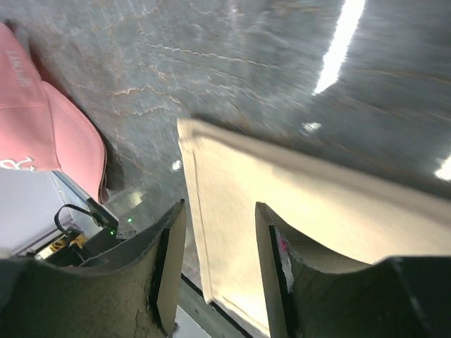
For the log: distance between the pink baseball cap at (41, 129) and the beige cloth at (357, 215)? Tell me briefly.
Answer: Just about 0.372 metres.
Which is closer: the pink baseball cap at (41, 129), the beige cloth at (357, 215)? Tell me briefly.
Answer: The beige cloth is closest.
